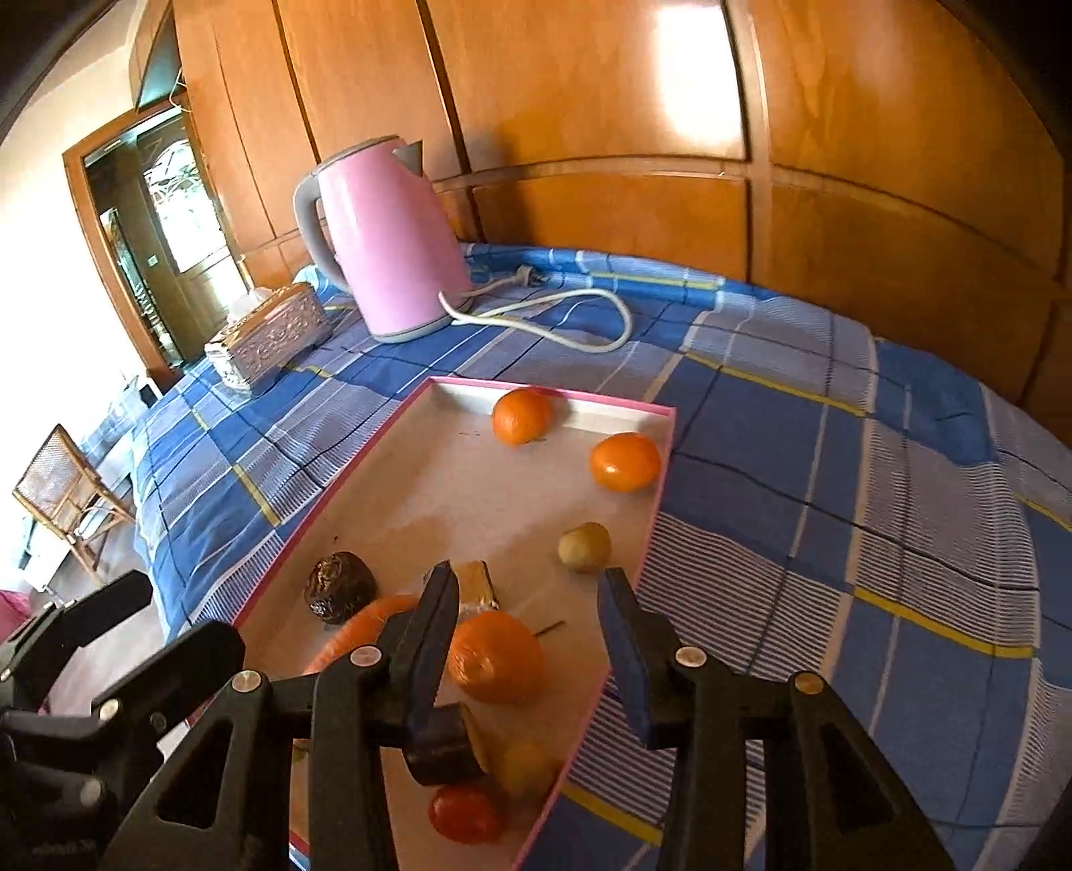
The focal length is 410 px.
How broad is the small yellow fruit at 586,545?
1.0 inches.
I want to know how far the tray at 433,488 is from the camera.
10.6 inches.
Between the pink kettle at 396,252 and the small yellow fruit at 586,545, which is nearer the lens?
The small yellow fruit.
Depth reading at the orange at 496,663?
6.0 inches.
